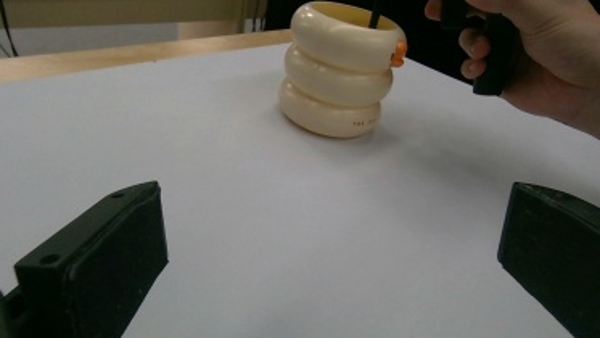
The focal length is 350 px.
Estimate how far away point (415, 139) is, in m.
0.362
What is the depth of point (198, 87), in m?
0.357
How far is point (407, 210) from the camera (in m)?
0.268
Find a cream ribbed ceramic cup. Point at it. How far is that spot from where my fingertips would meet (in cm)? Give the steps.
Where the fingertips would meet: at (325, 211), depth ≈ 11.4 cm
Cream ribbed ceramic cup: at (341, 55), depth ≈ 27.7 cm
Forward = object depth - fingertip depth = 27.7 - 11.4 = 16.3 cm
Right of the fingertips ≈ 2.7 cm
Down from the fingertips ≈ -11.3 cm
Total distance = √(forward² + right² + down²) = √(16.3² + 2.7² + (-11.3)²) = 20.0 cm
